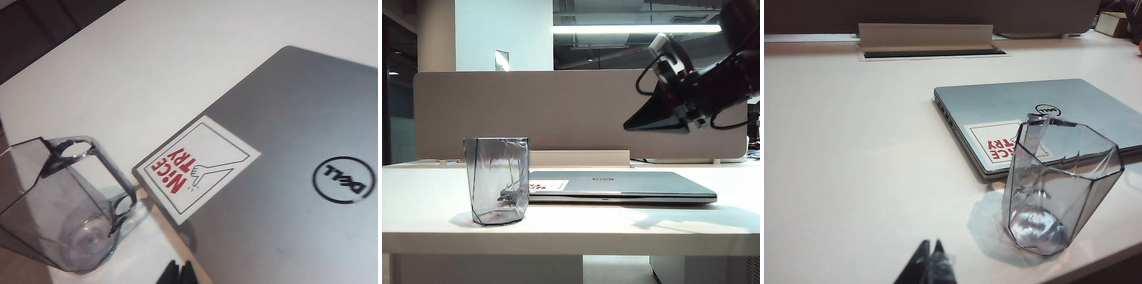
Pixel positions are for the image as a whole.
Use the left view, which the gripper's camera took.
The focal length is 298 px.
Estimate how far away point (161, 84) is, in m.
0.439
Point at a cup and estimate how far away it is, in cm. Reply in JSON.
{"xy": [62, 210], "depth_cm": 22.7}
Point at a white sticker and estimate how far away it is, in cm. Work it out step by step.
Pixel: (196, 167)
Edge pixels: (155, 198), (230, 133)
Apparent size = sqrt((230 - 155)**2 + (198 - 133)**2) = 99 px
Physical size ~ 9.2 cm
Distance = focal length * physical size / apparent size = 298 * 9.2 / 99 = 27.7 cm
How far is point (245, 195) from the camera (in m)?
0.232
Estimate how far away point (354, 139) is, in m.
0.228
